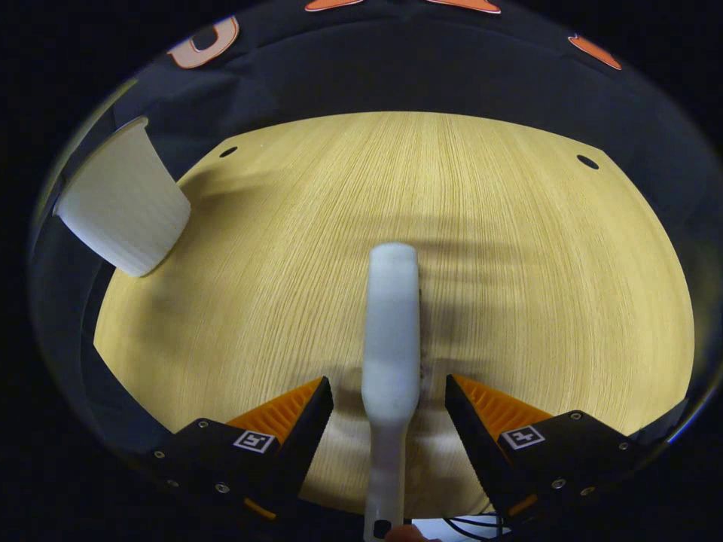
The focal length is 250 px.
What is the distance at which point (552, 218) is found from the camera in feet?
0.620

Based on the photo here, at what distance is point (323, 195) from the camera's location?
0.826 feet

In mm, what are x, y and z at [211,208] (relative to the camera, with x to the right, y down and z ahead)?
(-219, -102, 289)

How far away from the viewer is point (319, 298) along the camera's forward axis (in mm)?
187

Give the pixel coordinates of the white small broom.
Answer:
(392, 324)

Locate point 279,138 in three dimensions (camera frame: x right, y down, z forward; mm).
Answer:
(-160, -282, 374)

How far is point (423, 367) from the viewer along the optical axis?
145mm

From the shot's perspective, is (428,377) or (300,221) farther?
(300,221)

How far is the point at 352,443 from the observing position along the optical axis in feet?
0.405

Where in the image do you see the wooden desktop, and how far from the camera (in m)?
(538, 286), 0.157 m

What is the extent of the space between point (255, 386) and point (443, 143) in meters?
0.384

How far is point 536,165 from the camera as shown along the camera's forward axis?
0.236 metres

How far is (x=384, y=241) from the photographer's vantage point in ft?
0.672

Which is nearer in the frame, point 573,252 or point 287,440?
point 287,440

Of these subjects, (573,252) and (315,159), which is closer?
(573,252)

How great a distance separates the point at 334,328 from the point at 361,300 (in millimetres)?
31

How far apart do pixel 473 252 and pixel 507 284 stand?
0.042 metres

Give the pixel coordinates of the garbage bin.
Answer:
(121, 208)

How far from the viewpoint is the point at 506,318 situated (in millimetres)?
151

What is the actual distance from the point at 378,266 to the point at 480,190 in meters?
0.166
